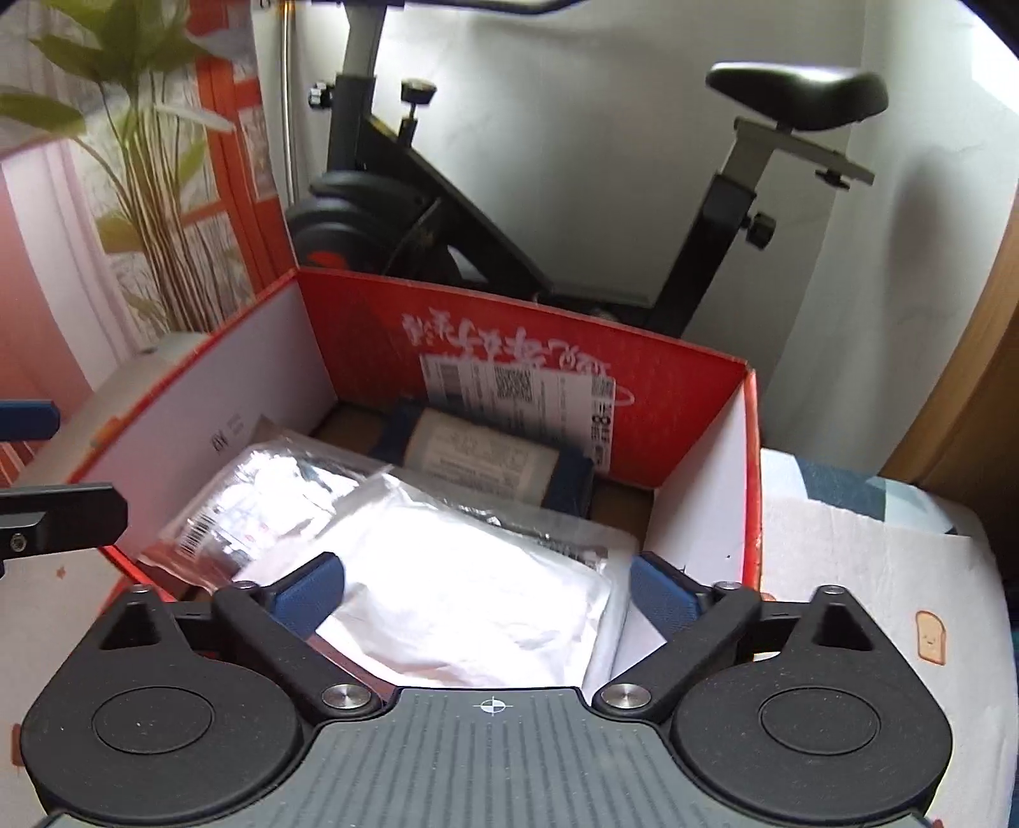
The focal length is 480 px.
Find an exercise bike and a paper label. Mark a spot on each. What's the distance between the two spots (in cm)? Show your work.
Exercise bike: pixel (380, 211), depth ≈ 69.5 cm
Paper label: pixel (479, 458), depth ≈ 28.8 cm
Gap across the image ≈ 42.4 cm
Depth gap = 69.5 - 28.8 = 40.7 cm
Distance = √(gap across the image² + depth gap²) = √(42.4² + 40.7²) = 58.8 cm
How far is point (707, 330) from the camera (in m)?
0.948
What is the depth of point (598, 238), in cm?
89.4
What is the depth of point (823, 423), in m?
0.630
